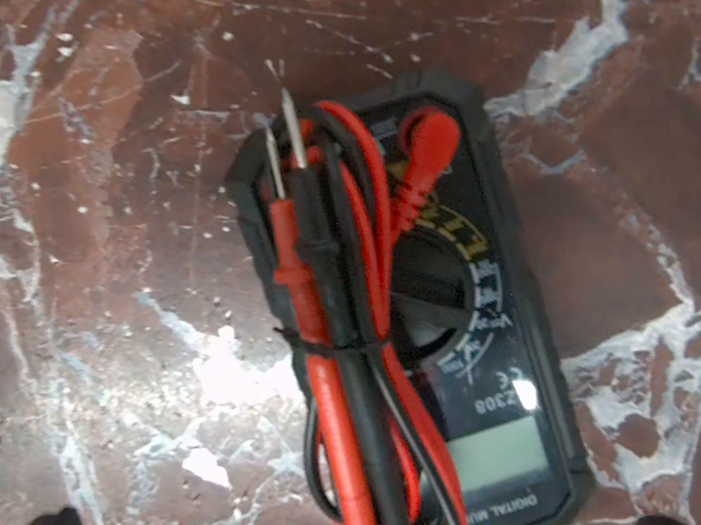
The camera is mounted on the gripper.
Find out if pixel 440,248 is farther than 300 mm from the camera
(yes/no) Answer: no
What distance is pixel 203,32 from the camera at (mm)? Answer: 155 mm
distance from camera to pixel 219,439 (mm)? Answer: 187 mm
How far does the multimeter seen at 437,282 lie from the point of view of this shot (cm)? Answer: 14.3 cm
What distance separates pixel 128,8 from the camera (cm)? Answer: 15.4 cm
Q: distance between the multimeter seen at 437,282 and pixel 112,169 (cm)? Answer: 9.8 cm
